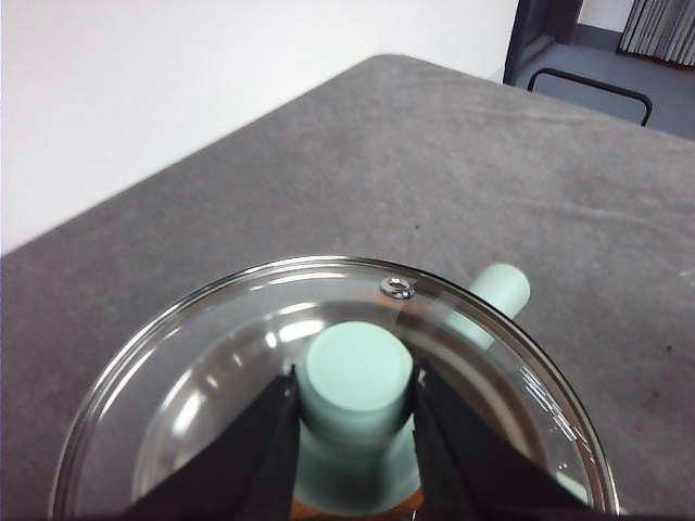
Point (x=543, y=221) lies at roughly 20 in from the camera.
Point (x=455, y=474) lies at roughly 3 in from the camera.
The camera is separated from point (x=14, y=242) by 18 in.
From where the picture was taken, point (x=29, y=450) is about 13 in away.
